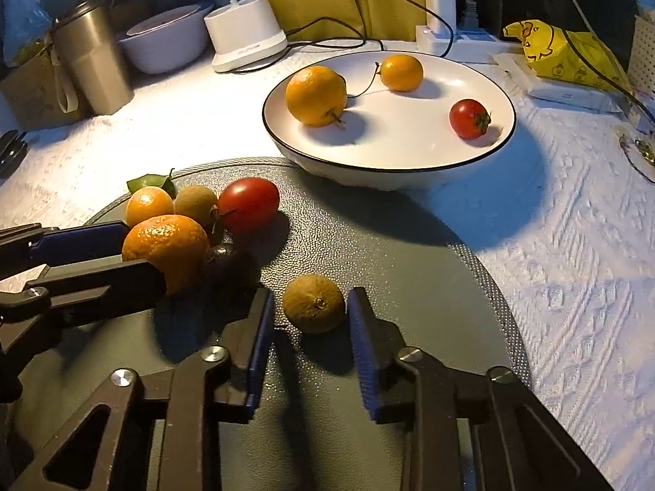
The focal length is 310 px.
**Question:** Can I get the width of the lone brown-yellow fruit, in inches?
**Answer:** 0.9

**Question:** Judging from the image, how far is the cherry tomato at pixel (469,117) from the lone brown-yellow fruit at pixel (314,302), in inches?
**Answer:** 5.8

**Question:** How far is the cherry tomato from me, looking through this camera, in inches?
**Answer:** 6.7

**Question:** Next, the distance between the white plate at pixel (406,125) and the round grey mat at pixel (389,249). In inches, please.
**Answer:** 4.1

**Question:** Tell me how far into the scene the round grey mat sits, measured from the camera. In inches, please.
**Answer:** 5.7

